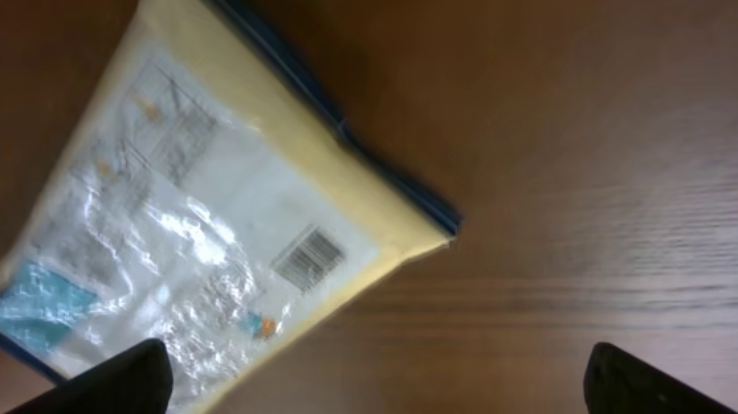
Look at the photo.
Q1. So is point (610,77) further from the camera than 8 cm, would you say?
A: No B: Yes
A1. B: Yes

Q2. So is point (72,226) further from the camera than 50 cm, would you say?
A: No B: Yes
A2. A: No

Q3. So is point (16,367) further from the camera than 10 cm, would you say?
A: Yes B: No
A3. A: Yes

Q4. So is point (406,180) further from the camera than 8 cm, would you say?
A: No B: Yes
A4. B: Yes

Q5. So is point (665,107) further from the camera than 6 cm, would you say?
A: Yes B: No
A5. A: Yes

